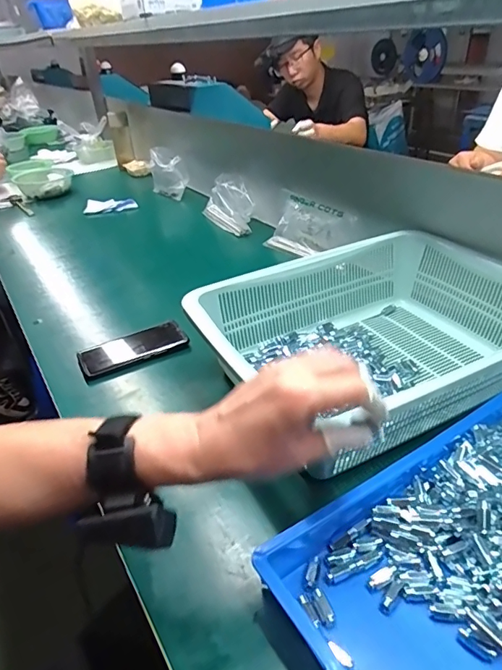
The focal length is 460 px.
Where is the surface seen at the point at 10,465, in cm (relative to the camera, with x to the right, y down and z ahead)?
(-17.8, 9.6, 34.0)

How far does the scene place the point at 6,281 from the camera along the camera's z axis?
3.469 ft

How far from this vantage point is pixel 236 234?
110.8 centimetres

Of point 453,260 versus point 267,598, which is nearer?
point 267,598

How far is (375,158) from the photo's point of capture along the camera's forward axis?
83.3 cm

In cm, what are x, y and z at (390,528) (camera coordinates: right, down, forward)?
(12.8, 17.8, 42.3)

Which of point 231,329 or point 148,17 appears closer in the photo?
point 231,329

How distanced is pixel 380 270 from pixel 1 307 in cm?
120.1

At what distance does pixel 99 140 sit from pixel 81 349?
1331mm

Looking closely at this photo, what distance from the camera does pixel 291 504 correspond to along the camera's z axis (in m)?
0.494

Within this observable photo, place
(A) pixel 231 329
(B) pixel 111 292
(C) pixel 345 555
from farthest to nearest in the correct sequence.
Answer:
(B) pixel 111 292, (A) pixel 231 329, (C) pixel 345 555

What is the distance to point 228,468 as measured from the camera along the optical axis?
329 millimetres

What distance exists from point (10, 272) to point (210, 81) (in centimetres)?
82.4

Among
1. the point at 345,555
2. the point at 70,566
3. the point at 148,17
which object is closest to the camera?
the point at 345,555

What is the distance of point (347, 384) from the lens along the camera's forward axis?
1.073ft

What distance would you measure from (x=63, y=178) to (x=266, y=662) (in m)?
1.481

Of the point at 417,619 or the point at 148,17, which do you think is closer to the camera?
the point at 417,619

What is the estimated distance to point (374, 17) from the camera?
1.834ft

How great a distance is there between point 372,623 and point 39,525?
1115 millimetres

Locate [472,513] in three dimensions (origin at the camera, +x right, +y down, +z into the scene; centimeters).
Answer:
(20.1, 16.2, 41.8)

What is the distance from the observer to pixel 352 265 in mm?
738

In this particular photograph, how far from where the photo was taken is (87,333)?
2.558 ft

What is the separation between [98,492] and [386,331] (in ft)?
1.696
